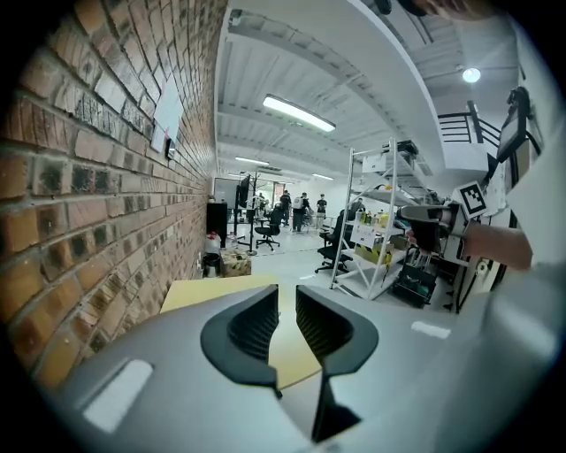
How far is pixel (378, 298) away from pixel (400, 287)? (in m) Return JSON. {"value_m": 0.4}
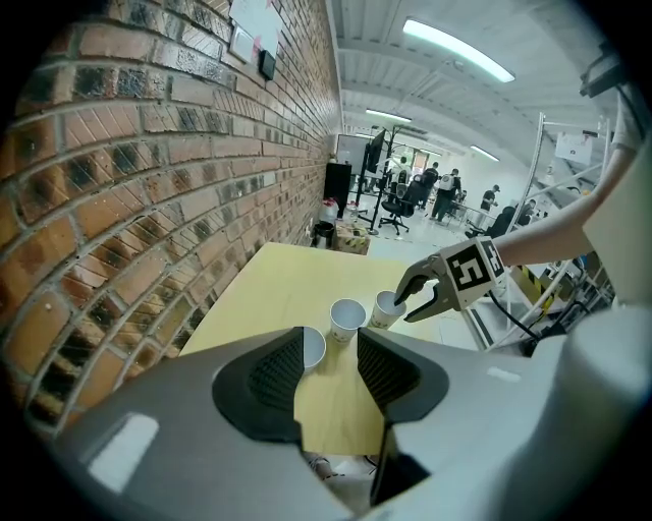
How far is pixel (455, 230) away from pixel (283, 223)? (in m) Return JSON. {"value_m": 4.6}
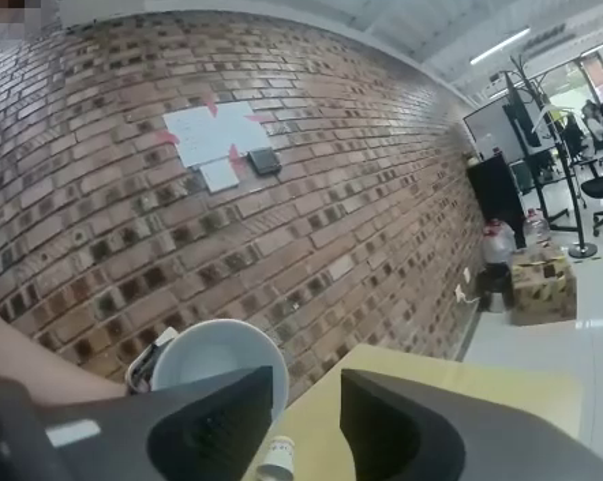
How far is pixel (236, 423) away from pixel (388, 269)? (in m) Return JSON. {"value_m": 0.8}
